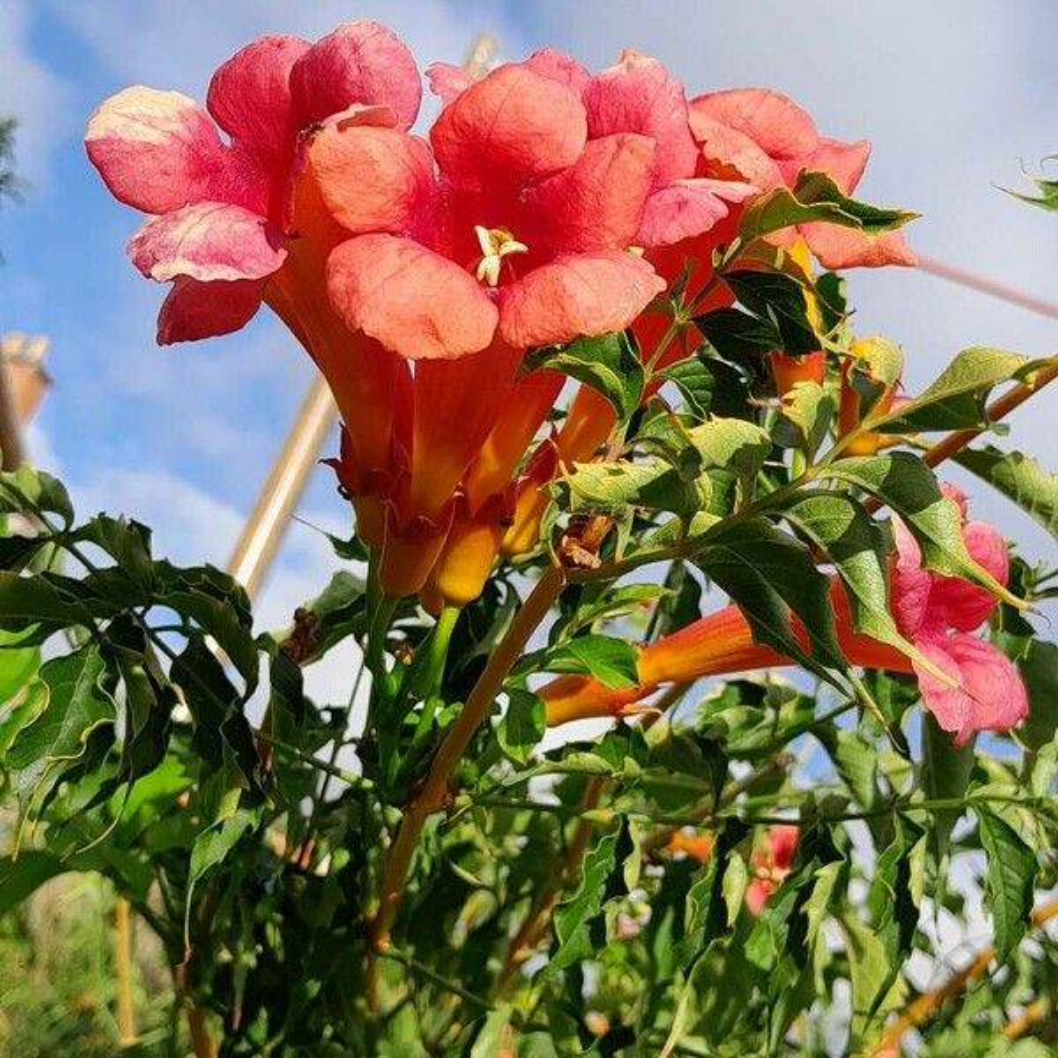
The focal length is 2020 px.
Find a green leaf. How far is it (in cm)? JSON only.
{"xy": [919, 512], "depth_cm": 35.9}
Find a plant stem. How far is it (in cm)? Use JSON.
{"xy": [448, 764], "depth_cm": 42.4}
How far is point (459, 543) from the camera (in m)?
0.425
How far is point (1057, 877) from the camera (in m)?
0.567
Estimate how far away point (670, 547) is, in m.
0.384
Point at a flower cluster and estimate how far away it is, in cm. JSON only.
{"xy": [454, 254], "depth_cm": 40.7}
